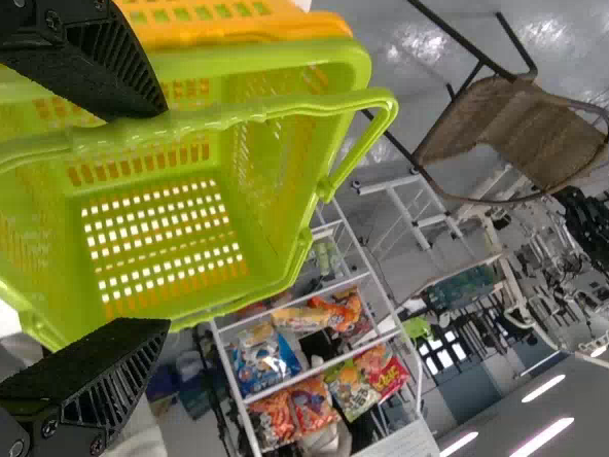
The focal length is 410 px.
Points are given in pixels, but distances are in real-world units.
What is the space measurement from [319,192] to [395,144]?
142.8cm

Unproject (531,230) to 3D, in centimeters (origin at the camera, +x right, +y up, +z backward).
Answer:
(186.0, -1.2, -326.4)

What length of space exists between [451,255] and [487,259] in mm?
1952

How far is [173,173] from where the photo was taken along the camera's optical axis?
0.526 metres

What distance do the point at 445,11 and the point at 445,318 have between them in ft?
4.731

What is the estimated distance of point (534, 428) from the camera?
6.096 meters

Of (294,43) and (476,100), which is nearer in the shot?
(294,43)

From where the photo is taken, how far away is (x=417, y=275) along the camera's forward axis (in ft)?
13.996

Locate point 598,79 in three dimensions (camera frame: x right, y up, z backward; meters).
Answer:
(1.980, 1.004, -2.650)

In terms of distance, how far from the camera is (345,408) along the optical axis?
168.2cm

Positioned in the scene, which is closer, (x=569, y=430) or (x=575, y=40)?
(x=575, y=40)

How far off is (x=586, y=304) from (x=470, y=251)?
1.431 metres

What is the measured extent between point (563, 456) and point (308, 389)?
184.46 inches

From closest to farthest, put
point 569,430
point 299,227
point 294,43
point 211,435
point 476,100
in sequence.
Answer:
point 294,43 < point 299,227 < point 476,100 < point 211,435 < point 569,430

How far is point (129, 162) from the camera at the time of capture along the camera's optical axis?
19.05 inches

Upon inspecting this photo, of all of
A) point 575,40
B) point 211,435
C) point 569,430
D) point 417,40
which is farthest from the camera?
point 569,430

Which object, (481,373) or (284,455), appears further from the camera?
(481,373)

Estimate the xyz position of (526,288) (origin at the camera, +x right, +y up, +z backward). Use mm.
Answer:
(2090, -568, -3762)

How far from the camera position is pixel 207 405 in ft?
13.363

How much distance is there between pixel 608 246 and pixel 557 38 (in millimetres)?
2399

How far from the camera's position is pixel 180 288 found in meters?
0.479

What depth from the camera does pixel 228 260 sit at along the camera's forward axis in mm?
504

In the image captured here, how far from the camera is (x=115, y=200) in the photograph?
19.42 inches
